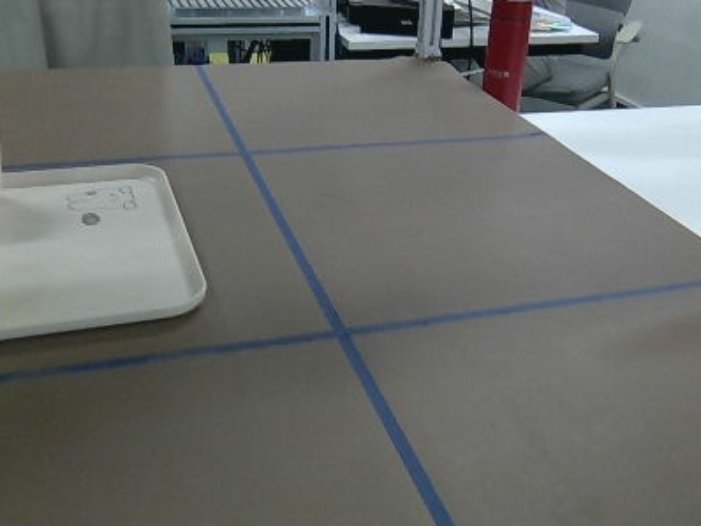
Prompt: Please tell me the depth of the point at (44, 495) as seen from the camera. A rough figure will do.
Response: 47 cm

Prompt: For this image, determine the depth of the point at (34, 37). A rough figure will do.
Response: 178 cm

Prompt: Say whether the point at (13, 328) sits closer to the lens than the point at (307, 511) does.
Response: no

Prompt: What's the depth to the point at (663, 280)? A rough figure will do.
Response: 72 cm

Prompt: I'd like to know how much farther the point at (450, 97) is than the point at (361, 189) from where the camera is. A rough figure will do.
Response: 32 cm

